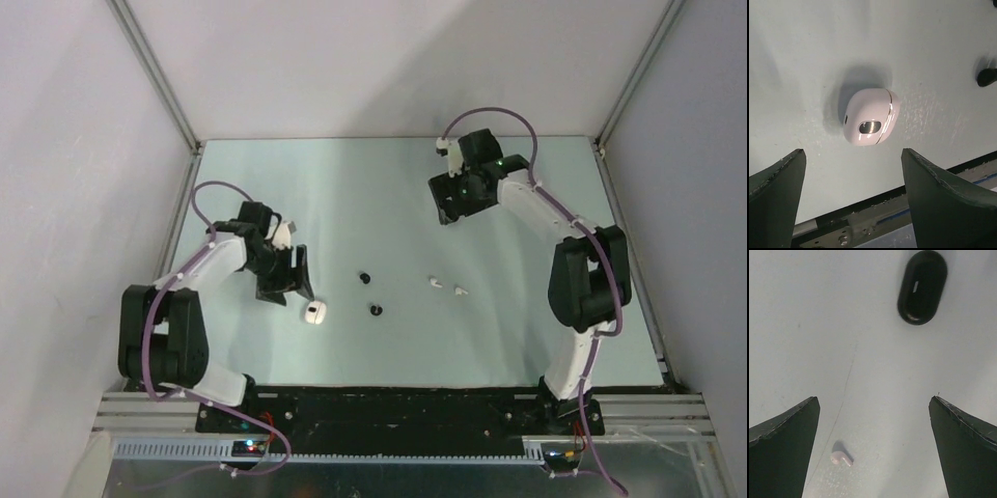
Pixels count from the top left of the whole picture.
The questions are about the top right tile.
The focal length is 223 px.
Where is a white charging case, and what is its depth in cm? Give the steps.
Position in the image: (870, 116)
Endpoints: (846, 110), (894, 124)
Apparent size = √((894 - 846)² + (124 - 110)²) = 50 px
Real size ≈ 4.2 cm
Distance = focal length × real size / apparent size = 223 × 4.2 / 50 = 18.7 cm
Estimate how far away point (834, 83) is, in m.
0.17
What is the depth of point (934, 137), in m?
0.27
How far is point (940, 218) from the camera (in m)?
0.08
